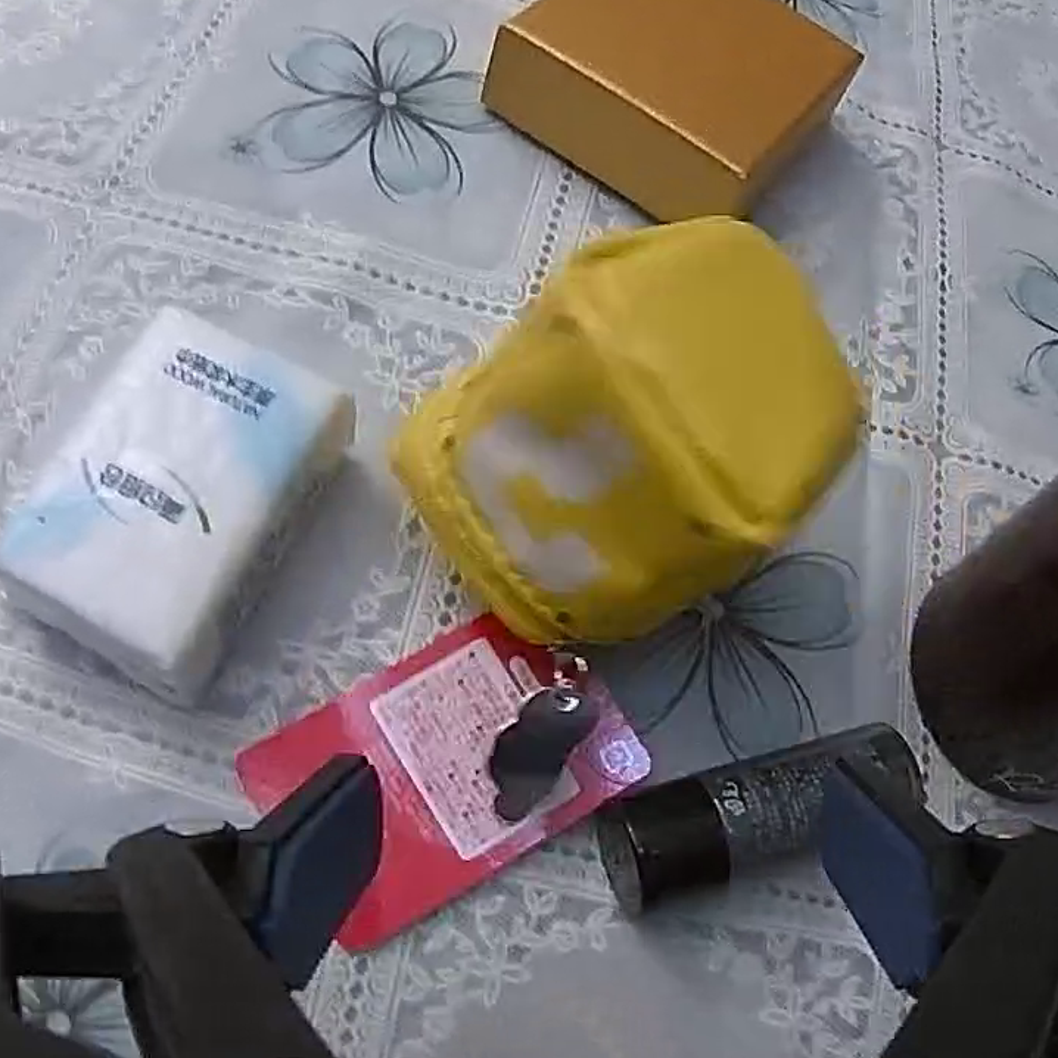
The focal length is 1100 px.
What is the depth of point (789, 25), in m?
0.325
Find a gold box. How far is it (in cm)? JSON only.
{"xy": [669, 67], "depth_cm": 30.1}
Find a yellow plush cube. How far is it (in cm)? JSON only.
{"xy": [640, 435], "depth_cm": 19.3}
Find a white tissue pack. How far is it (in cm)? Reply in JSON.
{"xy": [174, 494], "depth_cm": 21.7}
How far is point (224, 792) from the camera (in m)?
0.222
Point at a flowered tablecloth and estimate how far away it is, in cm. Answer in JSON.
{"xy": [27, 30], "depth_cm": 29.4}
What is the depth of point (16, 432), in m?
0.242
